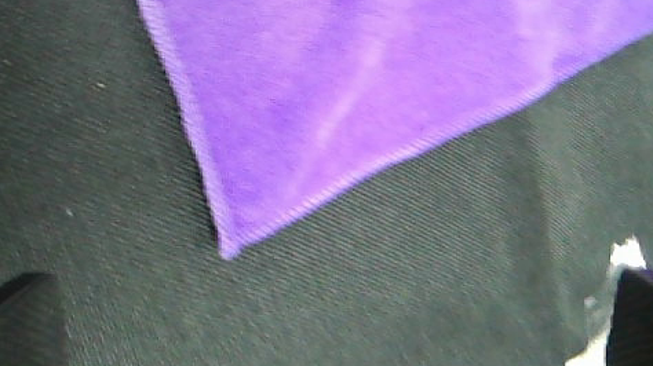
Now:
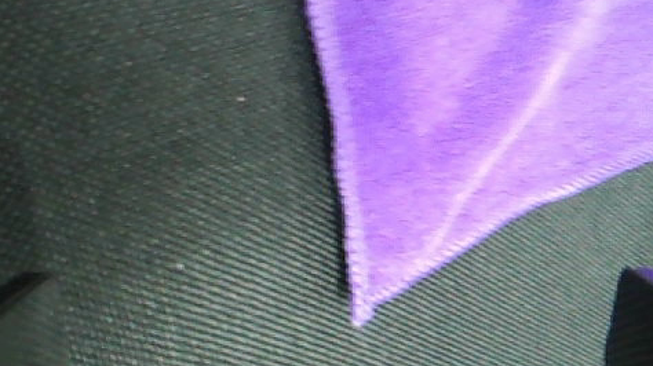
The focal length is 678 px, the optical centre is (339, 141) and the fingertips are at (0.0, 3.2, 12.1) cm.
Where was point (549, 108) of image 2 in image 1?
[379, 84]
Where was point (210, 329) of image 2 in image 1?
[102, 264]
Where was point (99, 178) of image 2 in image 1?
out of view
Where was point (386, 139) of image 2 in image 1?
[231, 112]
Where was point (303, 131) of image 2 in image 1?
[159, 108]
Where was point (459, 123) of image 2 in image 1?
[294, 98]
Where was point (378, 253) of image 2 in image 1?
[238, 202]
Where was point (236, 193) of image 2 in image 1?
[108, 157]
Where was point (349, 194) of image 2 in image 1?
[203, 155]
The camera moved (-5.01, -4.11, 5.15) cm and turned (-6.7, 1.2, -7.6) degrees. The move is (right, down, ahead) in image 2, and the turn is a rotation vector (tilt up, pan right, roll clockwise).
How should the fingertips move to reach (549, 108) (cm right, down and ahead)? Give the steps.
In image 1: (379, 84)
Lens distortion: small
Corrected for the turn = (379, 84) rotated by (6.7, -1.2, 7.6) degrees = (378, 8)
Disparity in x = 378 - 549 = -171 px
Pixels from centre = 378 - 339 = 39 px
Depth = (focal length * move right - pixels from centre * move ahead) / disparity = (678 * (-5.01) - 39 * 5.15) / (-171) = (-3396.78 - 200.85) / (-171) = -3597.63 / (-171) = 21.0 cm
Right of the camera = (x - centre x) * depth / focal length = (549 - 339) * 21.0 / 678 = 6.5 cm
Down from the camera = (y - centre y) * depth / focal length = (108 - 141) * 21.0 / 678 = -1.0 cm
From the fingertips = (right, down, depth) - fingertips = (6.5, -1.0, 21.0) - (0.0, 3.2, 12.1) = (6.5, -4.2, 8.9) cm
If I closed now, would that point be between the fingertips? no
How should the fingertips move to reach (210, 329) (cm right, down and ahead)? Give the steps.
In image 1: (102, 264)
Lens distortion: small
Corrected for the turn = (102, 264) rotated by (6.7, -1.2, 7.6) degrees = (80, 151)
Disparity in y = 151 - 329 = -178 px
Pixels from centre = 151 - 141 = 10 px
Depth = (focal length * move down - pixels from centre * move ahead) / disparity = (678 * (-4.11) - 10 * 5.15) / (-178) = (-2786.58 - 51.5) / (-178) = -2838.08 / (-178) = 15.9 cm
Right of the camera = (x - centre x) * depth / focal length = (210 - 339) * 15.9 / 678 = -3.0 cm
Down from the camera = (y - centre y) * depth / focal length = (329 - 141) * 15.9 / 678 = 4.4 cm
From the fingertips = (right, down, depth) - fingertips = (-3.0, 4.4, 15.9) - (0.0, 3.2, 12.1) = (-3.0, 1.2, 3.8) cm
If I closed now, would that point be between the fingertips? no
